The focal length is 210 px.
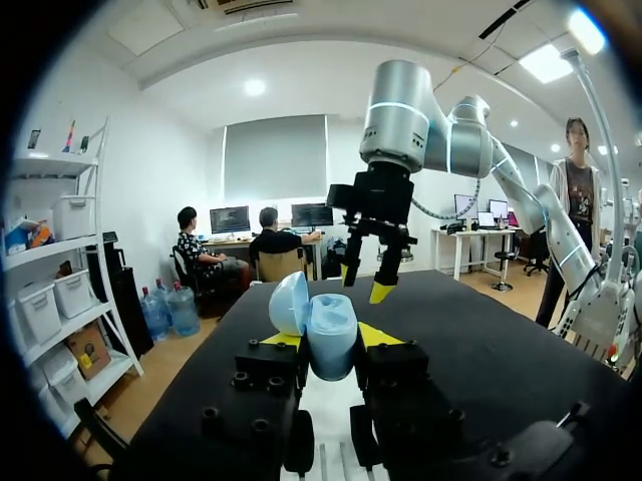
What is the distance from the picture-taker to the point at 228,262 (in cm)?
194.0

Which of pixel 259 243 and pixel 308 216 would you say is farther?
pixel 308 216

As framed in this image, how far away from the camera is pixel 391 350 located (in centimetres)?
7.9

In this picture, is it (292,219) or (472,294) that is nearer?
(472,294)

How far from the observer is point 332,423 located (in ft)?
0.55

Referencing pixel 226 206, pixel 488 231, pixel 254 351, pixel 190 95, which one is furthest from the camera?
pixel 226 206

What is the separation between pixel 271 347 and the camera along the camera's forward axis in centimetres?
8.1

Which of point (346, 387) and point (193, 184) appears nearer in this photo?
point (346, 387)

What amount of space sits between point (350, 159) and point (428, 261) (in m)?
1.81

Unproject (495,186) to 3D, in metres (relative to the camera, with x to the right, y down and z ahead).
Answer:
(2.985, -1.055, 2.896)

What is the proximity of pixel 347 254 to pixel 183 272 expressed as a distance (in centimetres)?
199.7

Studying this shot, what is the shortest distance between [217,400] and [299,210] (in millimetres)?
2621

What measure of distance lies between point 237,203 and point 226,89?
160.2 centimetres

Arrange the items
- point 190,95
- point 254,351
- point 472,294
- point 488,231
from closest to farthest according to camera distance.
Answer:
point 254,351
point 472,294
point 190,95
point 488,231

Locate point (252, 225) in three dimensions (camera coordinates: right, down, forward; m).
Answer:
(-1.108, -0.262, 2.816)

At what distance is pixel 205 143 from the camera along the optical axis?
8.322ft

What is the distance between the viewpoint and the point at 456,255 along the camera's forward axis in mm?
2241

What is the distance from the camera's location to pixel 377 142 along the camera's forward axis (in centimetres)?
24.6

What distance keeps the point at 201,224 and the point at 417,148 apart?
10.078 feet

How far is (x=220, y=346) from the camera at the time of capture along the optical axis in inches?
12.70

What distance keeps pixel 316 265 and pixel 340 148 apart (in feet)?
5.45

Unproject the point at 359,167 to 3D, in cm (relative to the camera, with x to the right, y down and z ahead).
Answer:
(39.4, -107.2, 279.7)

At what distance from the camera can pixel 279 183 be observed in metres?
2.77
